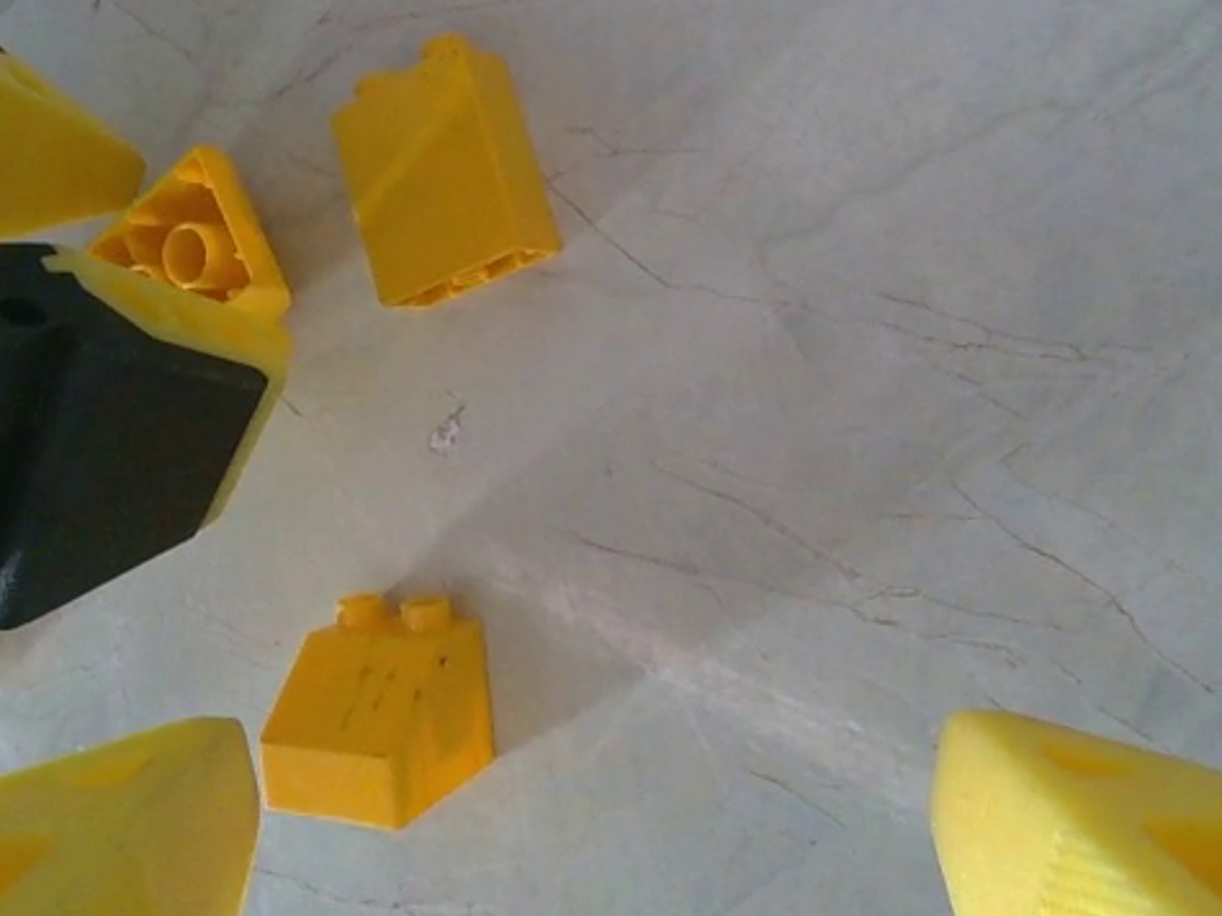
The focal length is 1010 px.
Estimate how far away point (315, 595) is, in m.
0.22
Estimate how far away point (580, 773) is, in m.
0.19
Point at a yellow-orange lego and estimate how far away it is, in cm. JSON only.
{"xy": [376, 729], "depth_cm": 17.7}
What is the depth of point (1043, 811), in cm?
7.2
